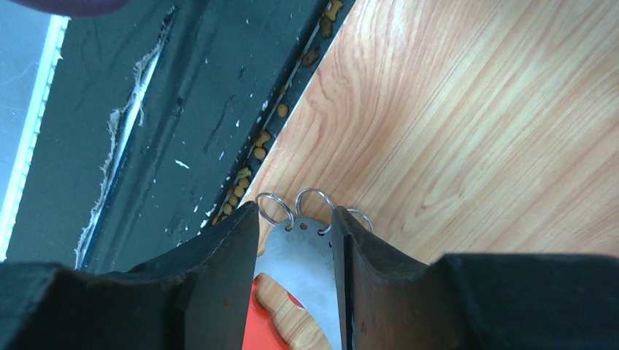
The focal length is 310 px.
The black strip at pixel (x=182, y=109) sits 16.8cm from the camera.
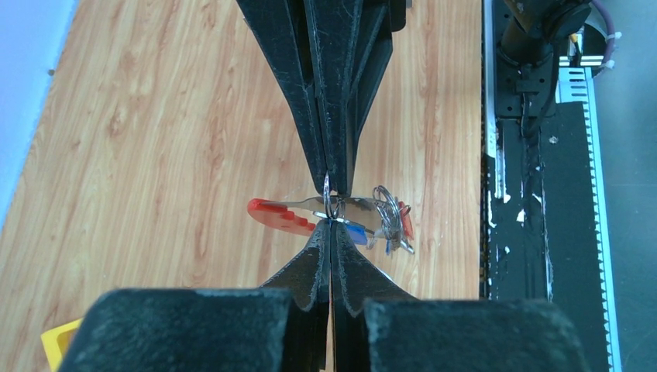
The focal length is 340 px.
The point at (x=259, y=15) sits 10.8cm from the camera.
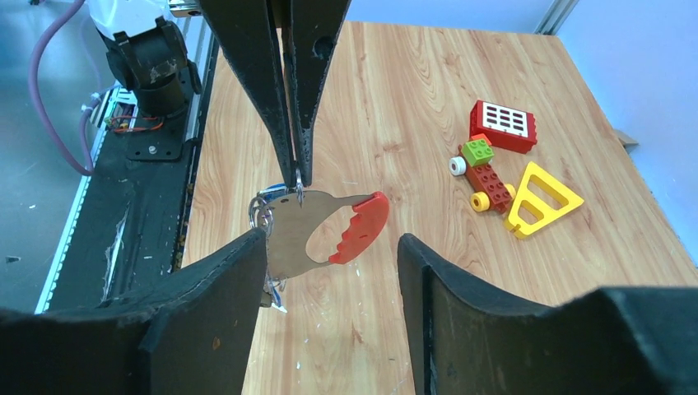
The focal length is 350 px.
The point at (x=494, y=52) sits 71.4cm from the camera.
